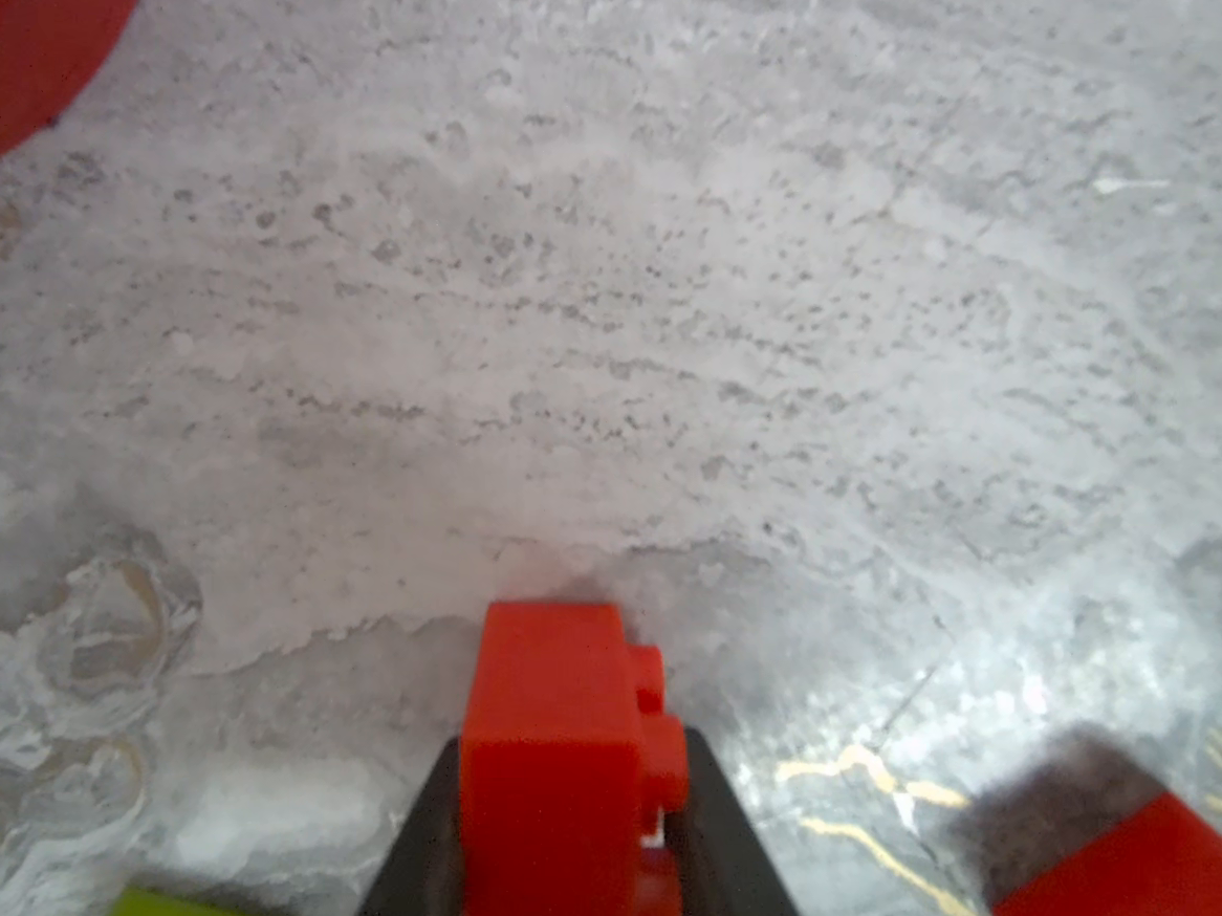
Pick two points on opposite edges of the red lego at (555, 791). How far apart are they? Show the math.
Real size ≈ 2.5 cm
Edge pixels: (459, 791), (686, 791)
Size in pixels = 686 - 459 = 227 px
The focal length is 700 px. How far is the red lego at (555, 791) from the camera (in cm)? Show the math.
Depth = focal length * real size / size in pixels = 700 * 2.5 / 227 = 7.7 cm
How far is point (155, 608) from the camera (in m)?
0.107
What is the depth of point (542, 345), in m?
0.100
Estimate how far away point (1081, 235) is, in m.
0.095
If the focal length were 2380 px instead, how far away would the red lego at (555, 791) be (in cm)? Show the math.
Depth = focal length * real size / size in pixels = 2380 * 2.5 / 227 = 26.2 cm
